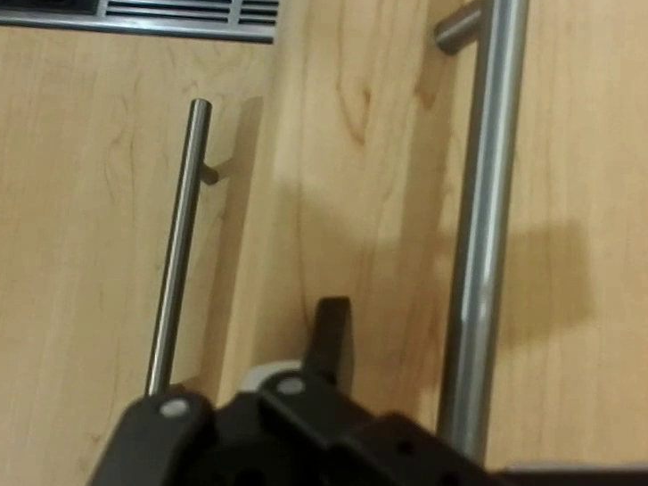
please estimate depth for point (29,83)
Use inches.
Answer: Approx. 17.8in
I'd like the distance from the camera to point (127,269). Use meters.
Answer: Approx. 0.411m
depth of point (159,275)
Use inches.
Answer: Approx. 16.0in
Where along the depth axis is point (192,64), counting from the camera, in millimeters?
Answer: Approx. 434mm
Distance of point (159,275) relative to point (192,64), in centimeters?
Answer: Approx. 13.7cm
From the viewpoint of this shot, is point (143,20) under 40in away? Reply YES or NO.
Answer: YES
